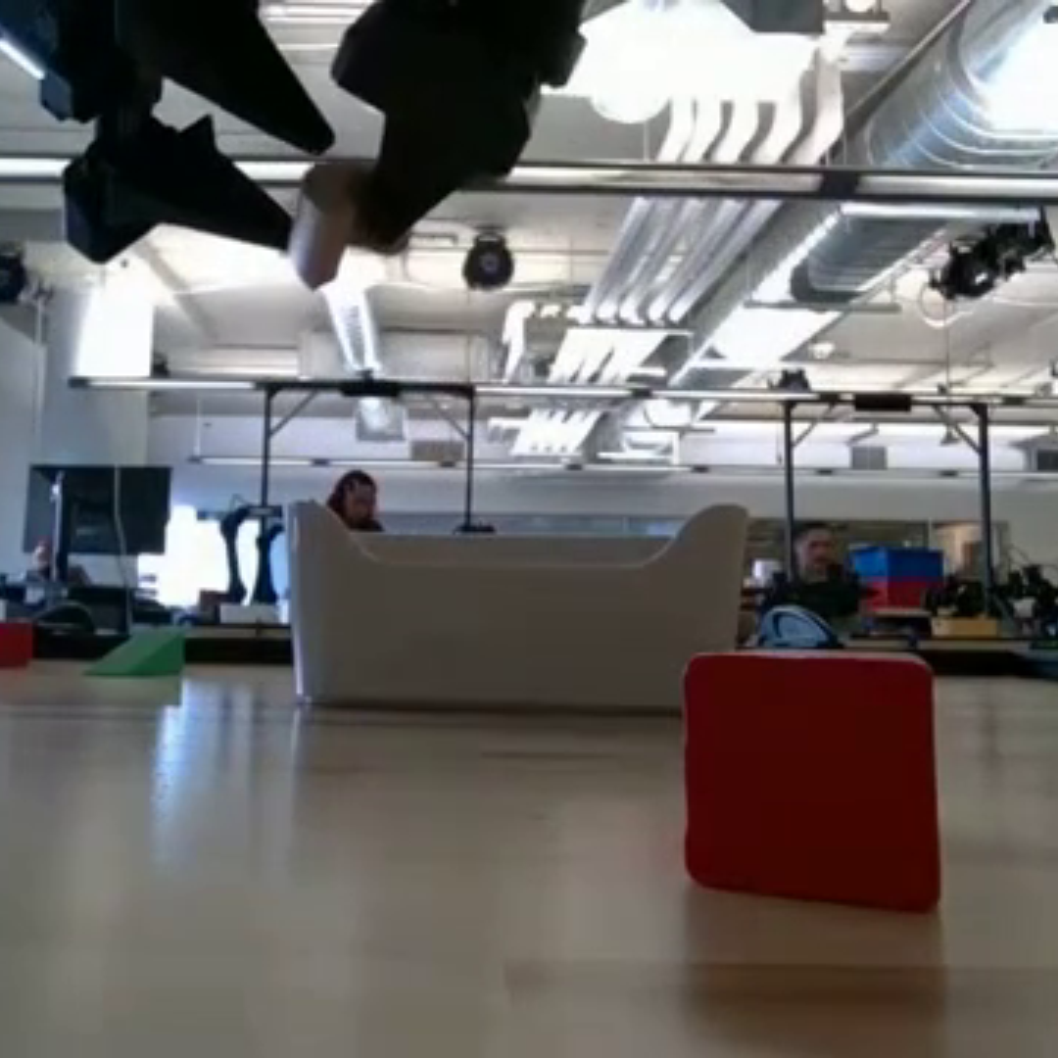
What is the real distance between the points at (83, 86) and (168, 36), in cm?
7.1
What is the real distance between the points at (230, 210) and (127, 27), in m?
0.077
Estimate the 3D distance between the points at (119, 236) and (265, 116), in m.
0.130
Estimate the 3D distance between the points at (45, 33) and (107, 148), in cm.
5.0
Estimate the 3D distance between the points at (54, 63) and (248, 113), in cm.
7.9
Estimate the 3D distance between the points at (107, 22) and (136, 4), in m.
0.037
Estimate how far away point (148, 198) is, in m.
0.376
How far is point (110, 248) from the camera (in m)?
0.425
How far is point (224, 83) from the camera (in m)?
0.321
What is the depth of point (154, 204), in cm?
37.8
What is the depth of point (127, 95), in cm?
37.9
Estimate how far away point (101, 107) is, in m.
0.366
